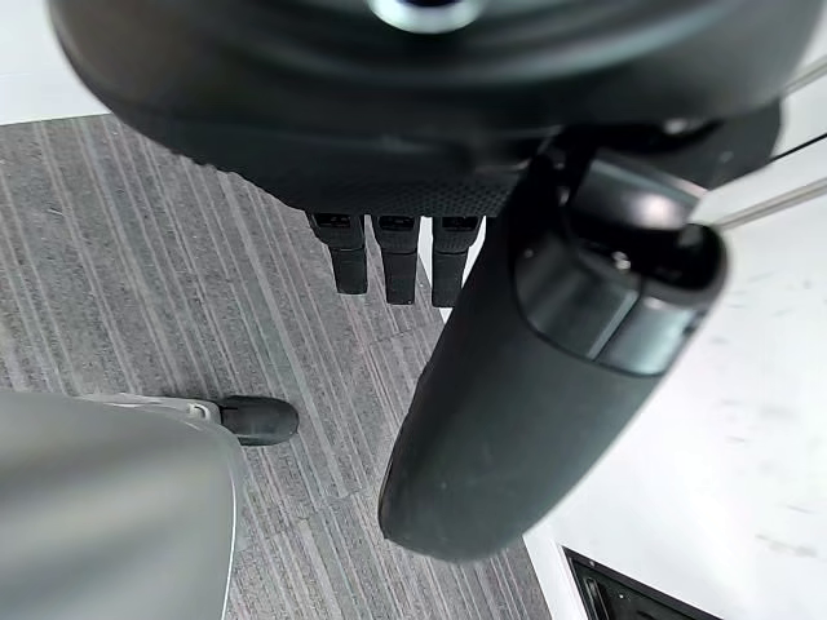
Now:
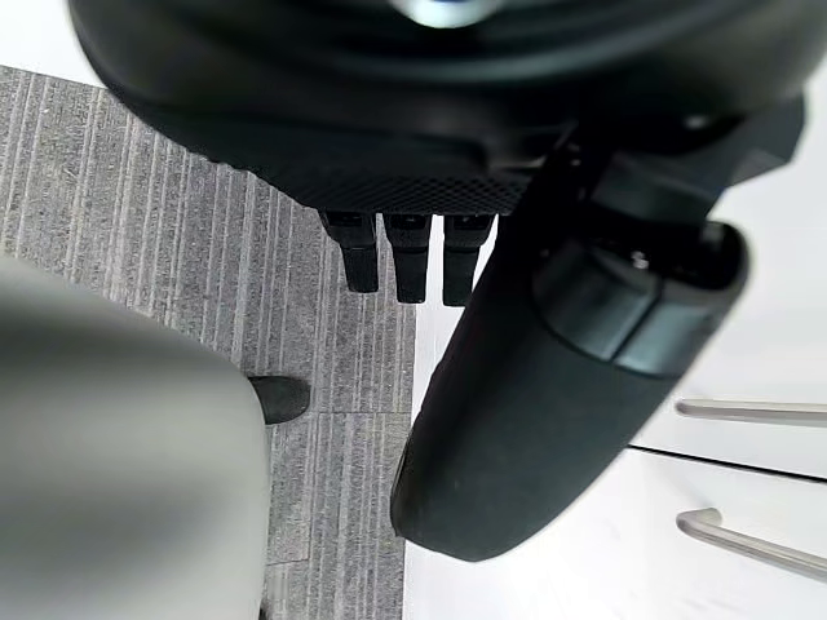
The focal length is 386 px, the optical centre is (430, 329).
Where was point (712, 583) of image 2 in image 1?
[747, 272]
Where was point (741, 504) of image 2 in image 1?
[750, 202]
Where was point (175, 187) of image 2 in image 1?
[154, 191]
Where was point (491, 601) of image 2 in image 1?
hidden
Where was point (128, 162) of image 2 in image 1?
[100, 182]
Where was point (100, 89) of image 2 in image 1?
[42, 123]
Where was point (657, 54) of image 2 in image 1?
on the gripper
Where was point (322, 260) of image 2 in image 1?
hidden
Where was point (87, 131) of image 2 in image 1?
[48, 167]
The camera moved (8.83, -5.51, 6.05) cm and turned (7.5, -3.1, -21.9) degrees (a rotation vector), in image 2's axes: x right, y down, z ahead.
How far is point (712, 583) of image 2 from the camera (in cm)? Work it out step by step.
Match in image 1: (747, 272)
Lens distortion: small
Corrected for the turn = (747, 272) rotated by (-7.5, 3.1, 21.9) degrees = (775, 453)
Disparity in y = 453 - 583 = -130 px
Pixels from centre = 453 - 329 = 124 px
Depth = (focal length · move down - pixels from centre · move ahead) / disparity = (386 · (-5.51) - 124 · 6.05) / (-130) = (-2126.86 - 750.2) / (-130) = -2877.06 / (-130) = 22.1 cm
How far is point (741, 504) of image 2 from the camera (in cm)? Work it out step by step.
Match in image 1: (750, 202)
Lens distortion: small
Corrected for the turn = (750, 202) rotated by (-7.5, 3.1, 21.9) degrees = (798, 385)
Disparity in y = 385 - 504 = -119 px
Pixels from centre = 385 - 329 = 56 px
Depth = (focal length · move down - pixels from centre · move ahead) / disparity = (386 · (-5.51) - 56 · 6.05) / (-119) = (-2126.86 - 338.8) / (-119) = -2465.66 / (-119) = 20.7 cm
